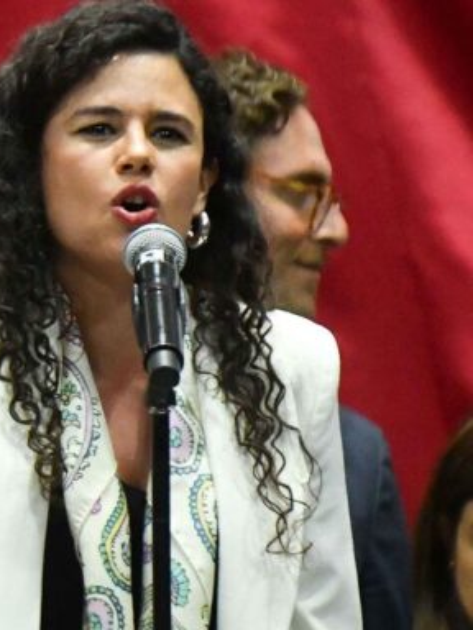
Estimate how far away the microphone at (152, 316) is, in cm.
1072.8
